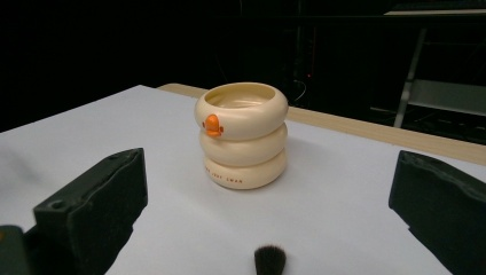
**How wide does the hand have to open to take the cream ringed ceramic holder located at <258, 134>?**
Just about 9.5 cm.

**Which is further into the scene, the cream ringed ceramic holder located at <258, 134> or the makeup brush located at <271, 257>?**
Farther: the cream ringed ceramic holder

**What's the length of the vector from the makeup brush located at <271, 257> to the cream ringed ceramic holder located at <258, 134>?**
Around 11.0 cm, point to point.

